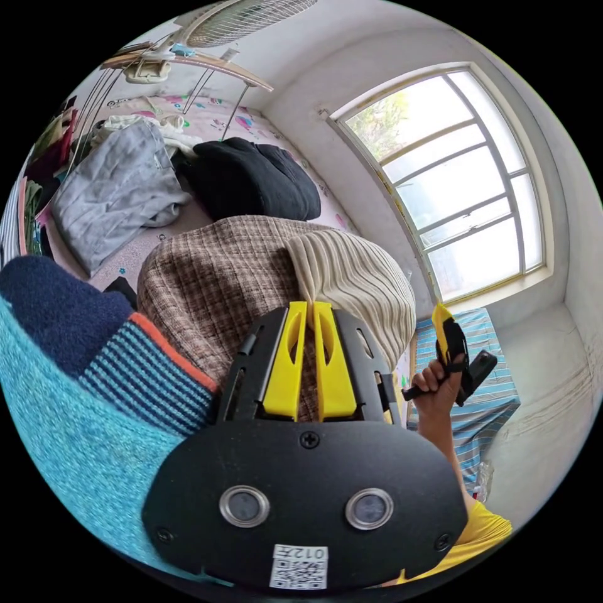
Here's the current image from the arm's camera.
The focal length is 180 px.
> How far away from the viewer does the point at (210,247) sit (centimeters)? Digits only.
20.5
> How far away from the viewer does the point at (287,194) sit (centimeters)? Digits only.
62.1
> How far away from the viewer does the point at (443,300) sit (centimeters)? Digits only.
215.6
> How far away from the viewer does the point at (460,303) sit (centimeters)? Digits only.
201.0
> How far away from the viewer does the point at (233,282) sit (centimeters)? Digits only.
18.3
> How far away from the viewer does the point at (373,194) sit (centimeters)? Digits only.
163.0
